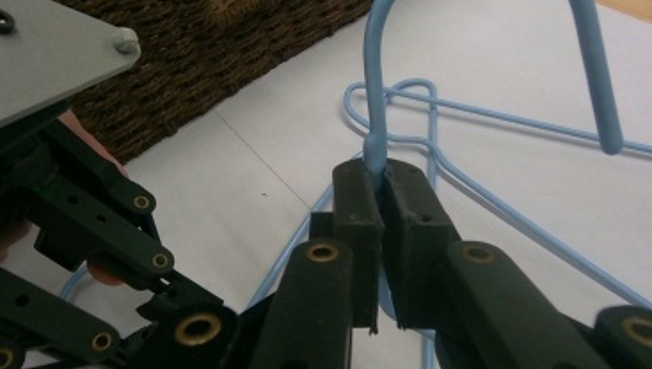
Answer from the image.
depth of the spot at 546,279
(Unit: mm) 196 millimeters.
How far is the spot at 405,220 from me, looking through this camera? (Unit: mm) 78 millimeters.
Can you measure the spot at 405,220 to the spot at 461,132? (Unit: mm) 194 millimeters.
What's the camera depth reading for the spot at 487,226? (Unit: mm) 215 millimeters.
